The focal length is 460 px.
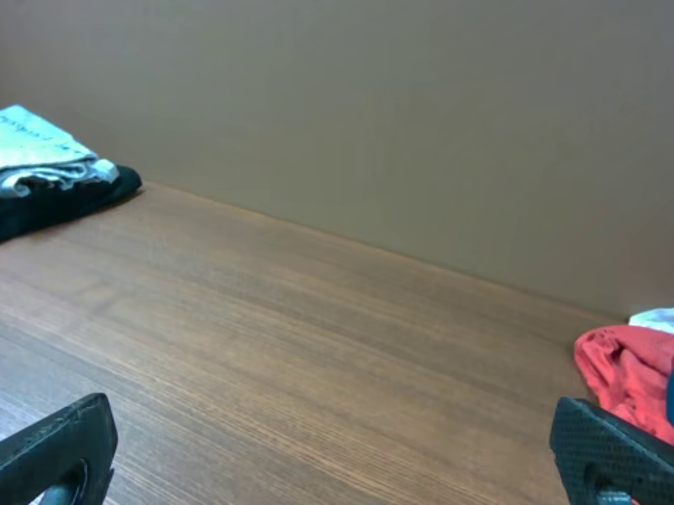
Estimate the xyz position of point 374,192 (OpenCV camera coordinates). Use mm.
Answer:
(52, -83, 631)

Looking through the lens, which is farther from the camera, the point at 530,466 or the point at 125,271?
the point at 125,271

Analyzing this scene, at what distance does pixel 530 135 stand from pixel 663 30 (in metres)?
0.15

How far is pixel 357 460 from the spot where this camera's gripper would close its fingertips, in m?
0.24

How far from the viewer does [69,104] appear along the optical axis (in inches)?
31.24

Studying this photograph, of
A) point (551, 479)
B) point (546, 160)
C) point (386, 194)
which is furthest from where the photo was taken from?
point (386, 194)

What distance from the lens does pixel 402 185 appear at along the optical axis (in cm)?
61.1

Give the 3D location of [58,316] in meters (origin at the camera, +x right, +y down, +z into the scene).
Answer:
(-0.252, 0.058, 0.413)

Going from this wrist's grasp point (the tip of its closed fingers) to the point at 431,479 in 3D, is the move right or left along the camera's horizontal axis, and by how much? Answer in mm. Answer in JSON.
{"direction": "right", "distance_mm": 63}

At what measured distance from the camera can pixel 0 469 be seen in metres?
0.06

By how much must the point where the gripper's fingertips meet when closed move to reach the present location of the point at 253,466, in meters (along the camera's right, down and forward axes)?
(-0.056, 0.106, 0.204)

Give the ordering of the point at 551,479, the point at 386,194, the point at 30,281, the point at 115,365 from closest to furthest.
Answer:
the point at 551,479
the point at 115,365
the point at 30,281
the point at 386,194

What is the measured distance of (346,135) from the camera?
61.5 centimetres

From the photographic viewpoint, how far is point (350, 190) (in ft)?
2.11

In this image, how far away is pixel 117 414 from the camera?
0.32m

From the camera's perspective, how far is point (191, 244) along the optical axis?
0.58 meters

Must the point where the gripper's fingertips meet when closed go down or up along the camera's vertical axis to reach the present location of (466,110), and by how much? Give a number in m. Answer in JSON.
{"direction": "up", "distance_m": 0.206}

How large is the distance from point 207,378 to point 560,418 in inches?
12.59

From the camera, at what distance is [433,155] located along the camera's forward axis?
58.0 centimetres

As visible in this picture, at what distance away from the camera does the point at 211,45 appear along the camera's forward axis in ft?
2.11

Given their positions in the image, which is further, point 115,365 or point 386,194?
point 386,194

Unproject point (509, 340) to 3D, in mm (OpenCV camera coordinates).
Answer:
(181, 92, 475)

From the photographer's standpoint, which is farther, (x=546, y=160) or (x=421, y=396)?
(x=546, y=160)

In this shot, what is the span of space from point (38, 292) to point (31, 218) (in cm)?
15.8

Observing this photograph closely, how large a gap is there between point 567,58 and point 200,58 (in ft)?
1.59

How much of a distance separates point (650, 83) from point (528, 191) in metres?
0.16

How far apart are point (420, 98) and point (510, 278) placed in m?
0.26
